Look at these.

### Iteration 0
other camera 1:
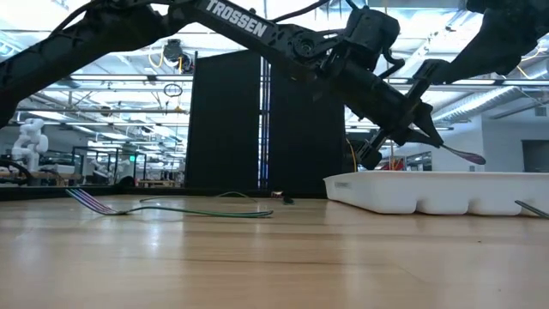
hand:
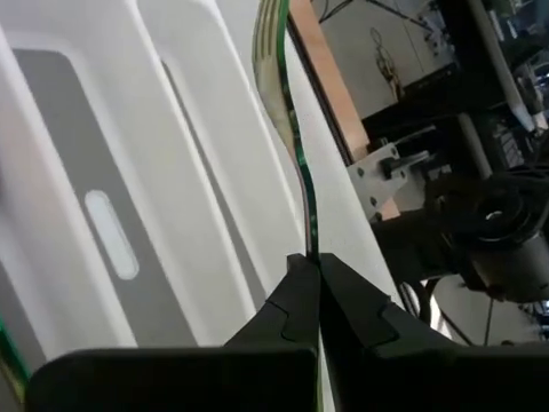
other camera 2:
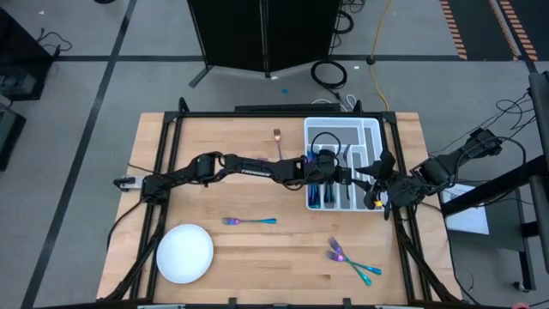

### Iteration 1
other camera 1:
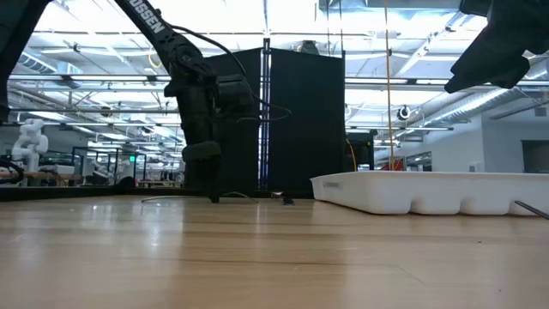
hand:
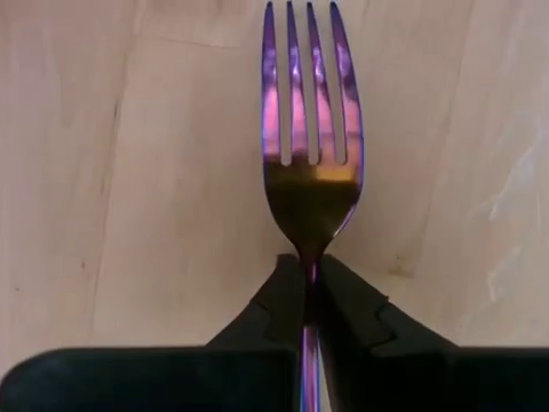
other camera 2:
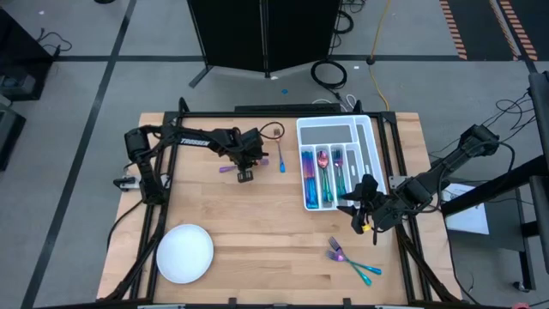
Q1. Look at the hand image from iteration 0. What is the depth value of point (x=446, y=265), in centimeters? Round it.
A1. Depth: 28 cm.

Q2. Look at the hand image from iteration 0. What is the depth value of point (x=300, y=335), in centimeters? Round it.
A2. Depth: 6 cm.

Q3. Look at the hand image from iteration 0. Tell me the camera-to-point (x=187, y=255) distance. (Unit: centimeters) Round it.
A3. Point (x=187, y=255) sits about 17 cm away.

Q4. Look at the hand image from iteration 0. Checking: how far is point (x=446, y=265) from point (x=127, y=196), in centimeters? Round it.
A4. It's about 23 cm.

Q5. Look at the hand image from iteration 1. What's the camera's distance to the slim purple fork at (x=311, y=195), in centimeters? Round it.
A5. The slim purple fork at (x=311, y=195) sits about 10 cm away.

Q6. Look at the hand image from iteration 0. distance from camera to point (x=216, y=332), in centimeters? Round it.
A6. Roughly 17 cm from the viewpoint.

